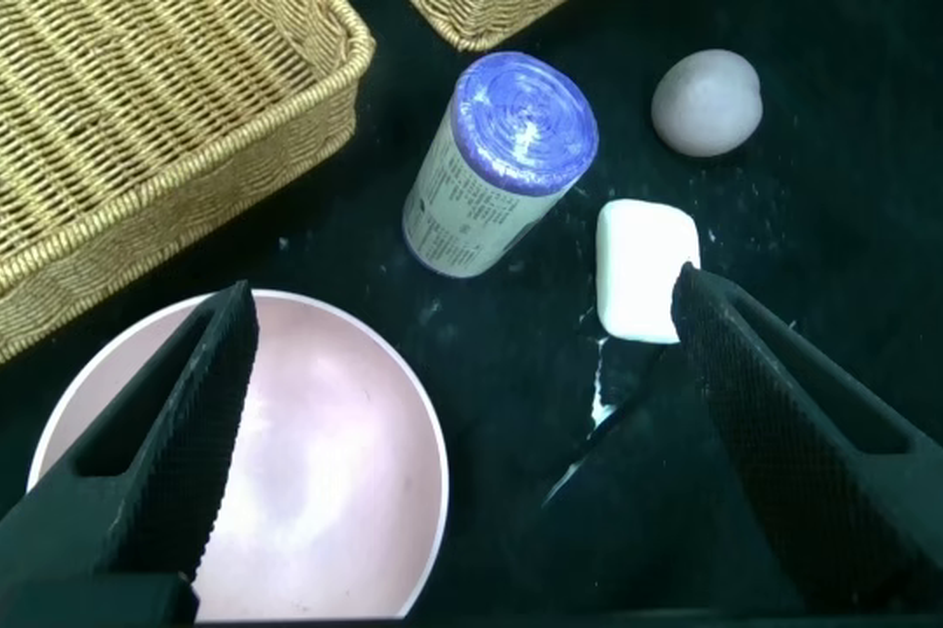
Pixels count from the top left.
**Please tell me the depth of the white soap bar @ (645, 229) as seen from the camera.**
0.340 m

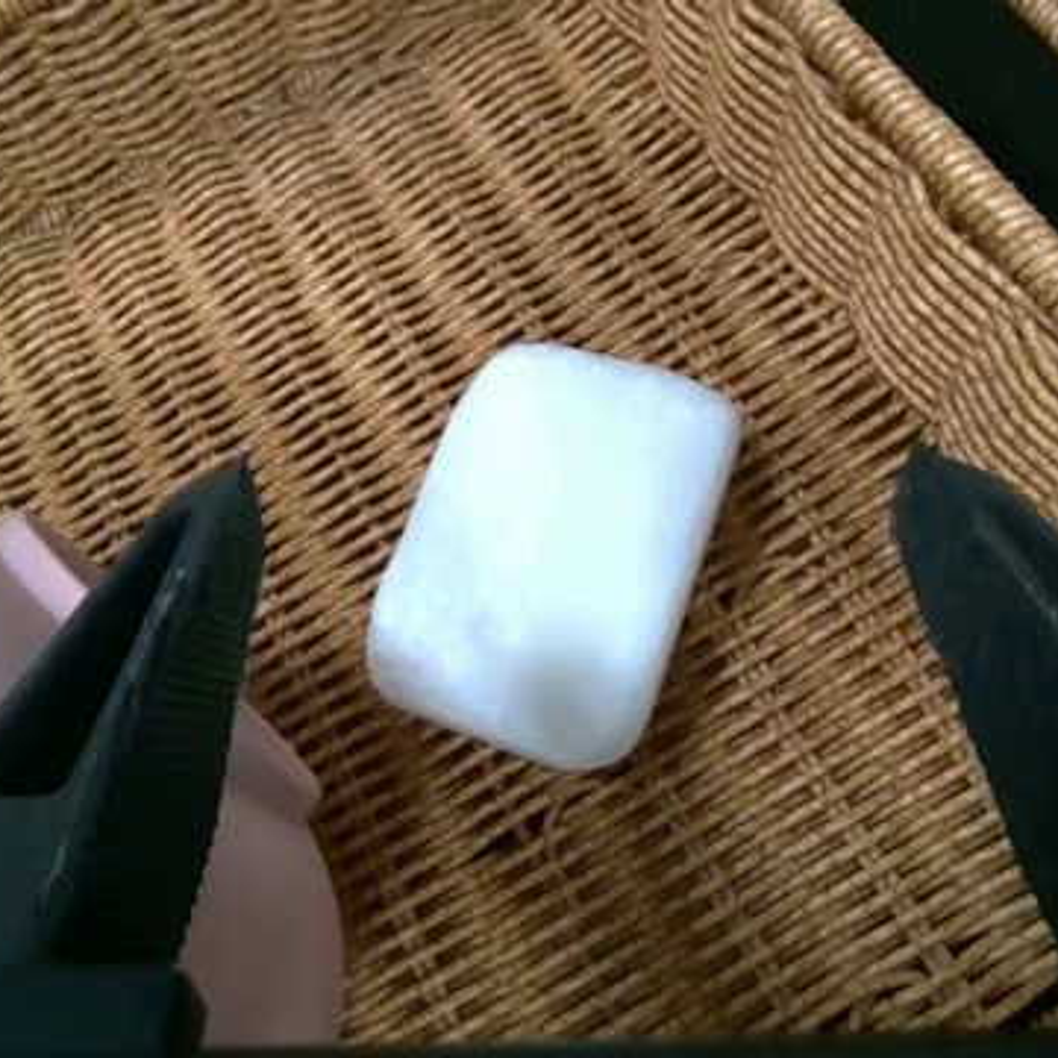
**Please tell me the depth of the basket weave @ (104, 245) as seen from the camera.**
0.267 m

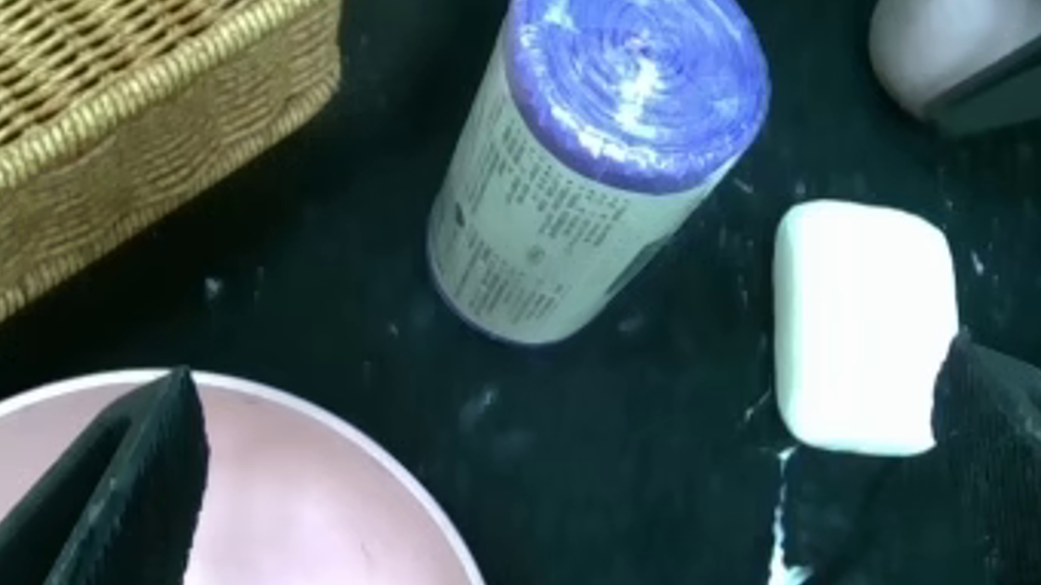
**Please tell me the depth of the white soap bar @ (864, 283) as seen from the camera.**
0.333 m

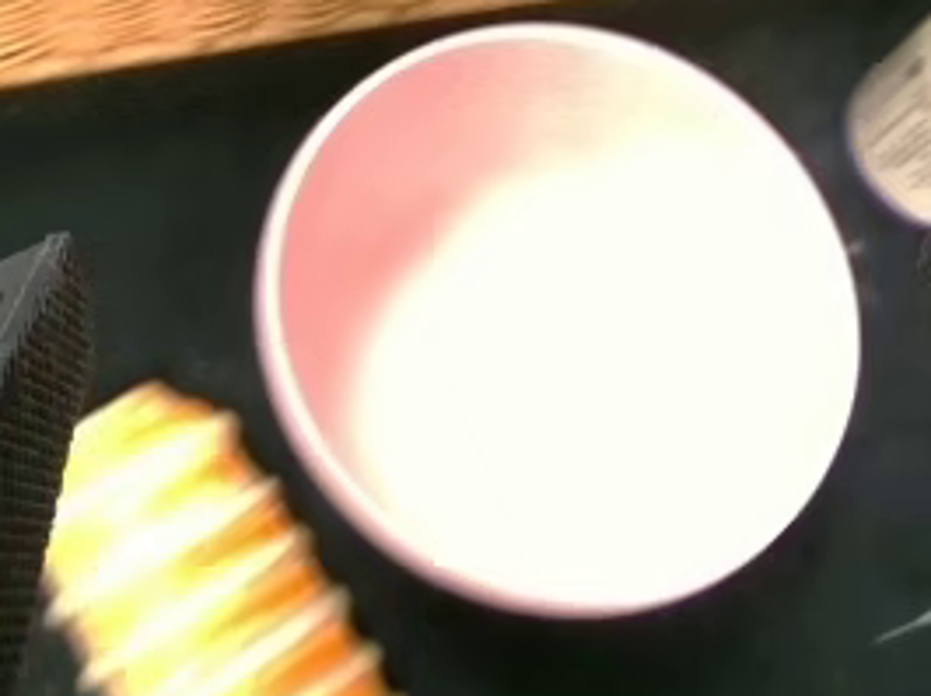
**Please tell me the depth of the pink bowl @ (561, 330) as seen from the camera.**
0.348 m

